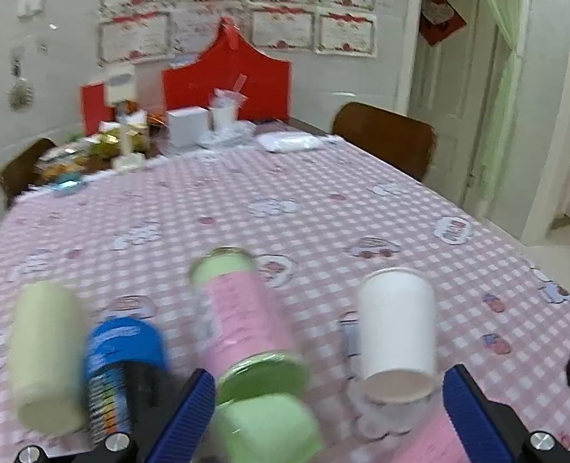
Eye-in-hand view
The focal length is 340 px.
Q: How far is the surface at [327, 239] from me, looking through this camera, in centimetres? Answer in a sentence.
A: In camera coordinates, the surface at [327, 239] has a depth of 43.1 cm.
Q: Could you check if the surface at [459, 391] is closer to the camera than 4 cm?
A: Nope
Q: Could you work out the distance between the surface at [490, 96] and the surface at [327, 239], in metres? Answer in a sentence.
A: Measured point to point, the surface at [490, 96] and the surface at [327, 239] are 2.064 m apart.
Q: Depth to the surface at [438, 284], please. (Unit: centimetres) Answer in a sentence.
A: The camera sees the surface at [438, 284] at a depth of 35.1 cm.
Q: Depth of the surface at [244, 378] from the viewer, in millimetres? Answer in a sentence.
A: Seen from the camera, the surface at [244, 378] lies at a depth of 185 mm.
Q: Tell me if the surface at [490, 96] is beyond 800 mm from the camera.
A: Yep
